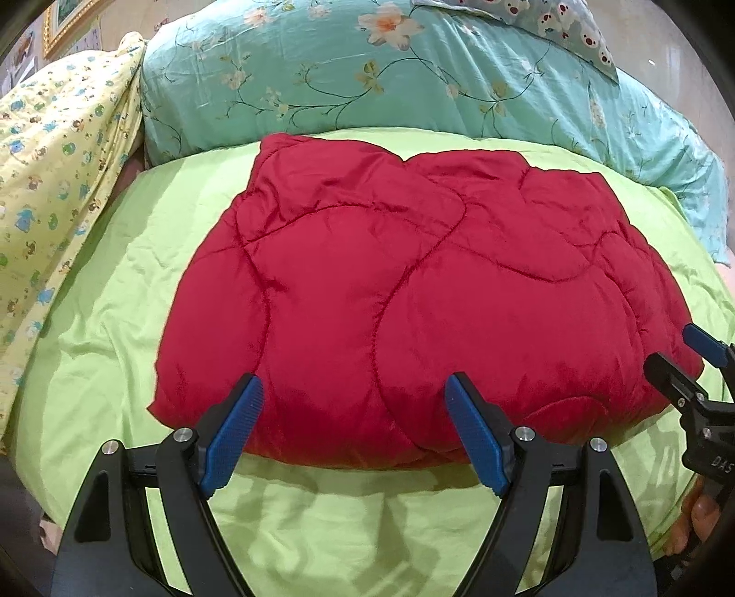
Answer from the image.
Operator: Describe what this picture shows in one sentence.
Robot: A folded red quilted item lies on a light green sheet on a bed, with teal floral bedding behind it, yellow patterned fabric to the left, and black gripper fingers with blue pads in the foreground.
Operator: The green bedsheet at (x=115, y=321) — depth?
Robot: I'd estimate 24.9 cm.
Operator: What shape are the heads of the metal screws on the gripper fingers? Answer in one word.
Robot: Round
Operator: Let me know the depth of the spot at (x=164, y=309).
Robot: Close to 26.3 cm.
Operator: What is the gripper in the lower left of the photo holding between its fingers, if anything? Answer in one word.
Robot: Nothing
